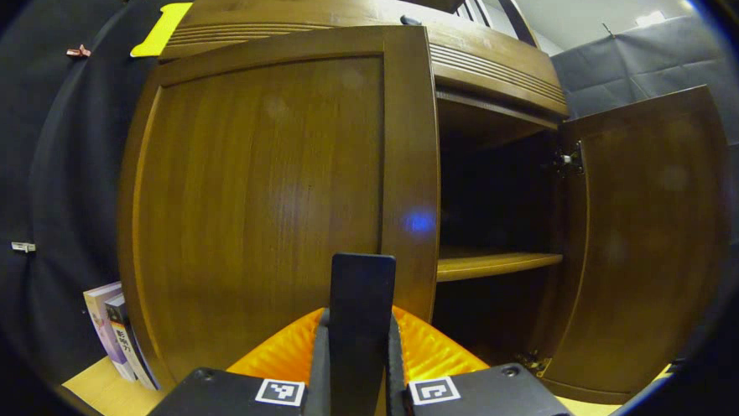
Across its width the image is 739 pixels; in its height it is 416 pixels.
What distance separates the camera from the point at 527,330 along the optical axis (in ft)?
1.237

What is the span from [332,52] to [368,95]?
0.180 ft

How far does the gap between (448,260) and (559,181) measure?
22.6cm

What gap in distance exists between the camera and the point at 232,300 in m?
0.171

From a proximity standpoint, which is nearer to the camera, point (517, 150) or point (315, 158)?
point (315, 158)

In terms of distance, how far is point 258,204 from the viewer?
0.173 meters

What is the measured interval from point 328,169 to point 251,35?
214 mm

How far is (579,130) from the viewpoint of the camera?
0.296m

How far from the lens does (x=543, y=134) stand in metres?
0.367

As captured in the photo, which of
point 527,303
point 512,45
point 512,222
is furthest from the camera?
point 512,222

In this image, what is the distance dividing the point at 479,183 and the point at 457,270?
0.335m

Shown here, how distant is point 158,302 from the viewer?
17.6cm

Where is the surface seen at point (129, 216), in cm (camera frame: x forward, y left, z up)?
(17.7, 22.3, -1.6)

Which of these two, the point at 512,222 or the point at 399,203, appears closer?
the point at 399,203

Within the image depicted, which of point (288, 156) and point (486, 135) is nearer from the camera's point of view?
point (288, 156)

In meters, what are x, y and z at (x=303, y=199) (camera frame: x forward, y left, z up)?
(0.172, 0.043, 0.006)

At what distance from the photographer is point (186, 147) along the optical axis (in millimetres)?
179

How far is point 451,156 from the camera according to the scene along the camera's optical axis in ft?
2.024

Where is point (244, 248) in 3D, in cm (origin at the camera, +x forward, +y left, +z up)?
(17.2, 8.7, -3.4)

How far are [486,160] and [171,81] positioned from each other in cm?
56.6

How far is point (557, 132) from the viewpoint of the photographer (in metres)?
0.336

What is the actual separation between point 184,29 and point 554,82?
21.66 inches

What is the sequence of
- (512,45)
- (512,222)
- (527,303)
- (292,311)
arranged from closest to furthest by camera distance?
(292,311) → (512,45) → (527,303) → (512,222)
